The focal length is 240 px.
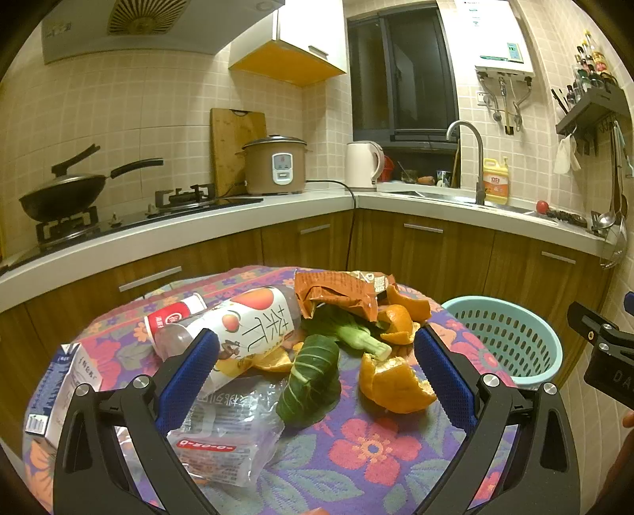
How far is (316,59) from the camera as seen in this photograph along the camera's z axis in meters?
0.874

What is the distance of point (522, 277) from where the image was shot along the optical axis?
57.1 cm

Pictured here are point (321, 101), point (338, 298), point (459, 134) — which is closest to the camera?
point (338, 298)

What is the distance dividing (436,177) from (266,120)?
100.1 cm

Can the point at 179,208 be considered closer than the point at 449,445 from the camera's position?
No

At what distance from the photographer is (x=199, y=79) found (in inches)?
31.38

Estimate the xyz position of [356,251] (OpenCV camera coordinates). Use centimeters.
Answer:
(15.4, -4.2, 95.3)

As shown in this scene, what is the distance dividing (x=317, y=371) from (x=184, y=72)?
4.111ft

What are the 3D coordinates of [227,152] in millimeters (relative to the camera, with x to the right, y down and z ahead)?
(-412, -505, 987)

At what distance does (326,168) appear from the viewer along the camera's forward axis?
1.338m

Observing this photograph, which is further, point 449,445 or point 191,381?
point 449,445

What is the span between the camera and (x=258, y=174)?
88.8 cm

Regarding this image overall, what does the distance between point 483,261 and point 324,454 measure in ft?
2.483

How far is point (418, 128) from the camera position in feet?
3.934

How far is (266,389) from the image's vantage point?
19.9 centimetres

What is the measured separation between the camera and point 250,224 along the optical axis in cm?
56.0

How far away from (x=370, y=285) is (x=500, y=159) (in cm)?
119.0
